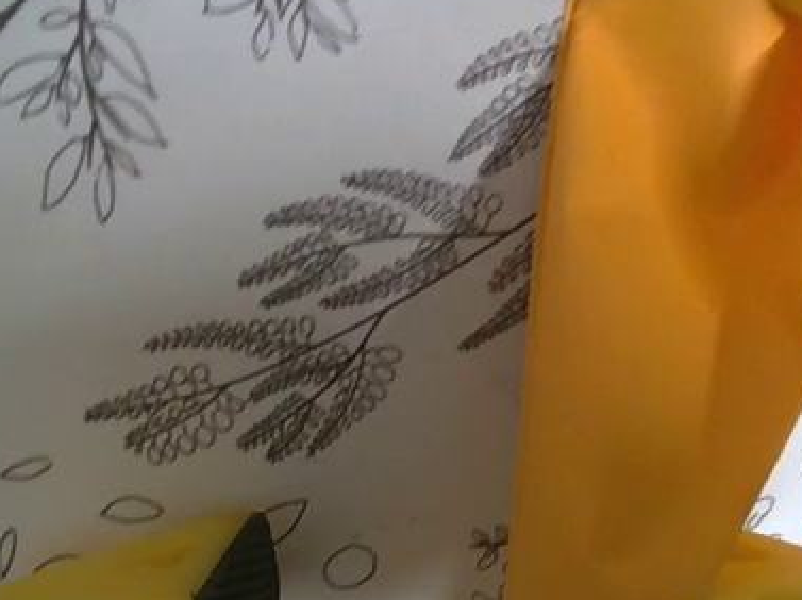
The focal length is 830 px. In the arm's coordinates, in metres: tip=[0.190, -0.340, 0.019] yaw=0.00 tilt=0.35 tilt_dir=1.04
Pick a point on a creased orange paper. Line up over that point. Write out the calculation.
Creased orange paper: at (717, 122)
Spot straight below the gripper: (437, 525)
Offset right in the image: about 0.030 m
Offset up in the image: about 0.048 m
Image right, in the arm's axes = (cos(yaw), sin(yaw)) = (cos(0.00), sin(0.00)) = (1.000, 0.000)
Image up, in the arm's axes = (-sin(yaw), cos(yaw)) = (0.000, 1.000)
Move = offset right * image right + offset up * image up = 0.030 * (1.000, 0.000) + 0.048 * (0.000, 1.000) = (0.030, 0.048) m
New position = tip + move = (0.190, -0.340) + (0.030, 0.048) = (0.220, -0.292) m
Distance to move = sqrt(0.030^2 + 0.048^2) = 0.057 m
Lined up to begin with (within 0.02 m)? 0.057 >= 0.02, so no
